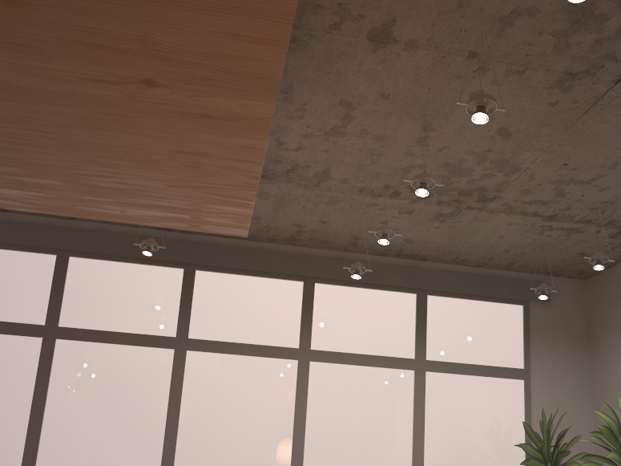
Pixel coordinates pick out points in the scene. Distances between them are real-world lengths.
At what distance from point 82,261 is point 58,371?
0.92 m

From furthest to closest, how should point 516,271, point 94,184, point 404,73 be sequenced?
point 516,271
point 404,73
point 94,184

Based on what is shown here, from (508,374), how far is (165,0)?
16.4 ft

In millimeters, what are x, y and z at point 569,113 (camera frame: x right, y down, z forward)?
(1414, -650, 3880)

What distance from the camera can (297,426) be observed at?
18.7ft

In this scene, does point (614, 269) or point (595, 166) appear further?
point (614, 269)

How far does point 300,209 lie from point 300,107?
4.90 feet

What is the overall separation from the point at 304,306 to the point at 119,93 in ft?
12.3

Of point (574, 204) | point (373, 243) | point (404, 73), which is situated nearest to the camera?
point (404, 73)

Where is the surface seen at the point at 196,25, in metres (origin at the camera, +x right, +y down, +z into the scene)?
(-0.33, -0.60, 2.12)

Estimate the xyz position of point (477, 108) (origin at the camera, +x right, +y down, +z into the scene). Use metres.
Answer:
(0.72, -0.54, 3.10)

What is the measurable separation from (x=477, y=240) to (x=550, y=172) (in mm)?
1329

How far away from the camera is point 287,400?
576 cm

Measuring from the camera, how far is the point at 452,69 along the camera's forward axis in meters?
3.58

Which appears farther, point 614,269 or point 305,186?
point 614,269

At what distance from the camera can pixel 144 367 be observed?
5.67 metres

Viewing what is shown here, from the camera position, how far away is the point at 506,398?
6056 millimetres

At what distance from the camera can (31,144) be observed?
2.93 metres

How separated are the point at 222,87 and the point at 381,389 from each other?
4028mm

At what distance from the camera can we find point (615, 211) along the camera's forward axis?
5.05 metres

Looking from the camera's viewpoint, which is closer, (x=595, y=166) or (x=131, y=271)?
(x=595, y=166)

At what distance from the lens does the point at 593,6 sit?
10.1 ft

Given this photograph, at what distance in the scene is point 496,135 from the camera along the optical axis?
4159 mm
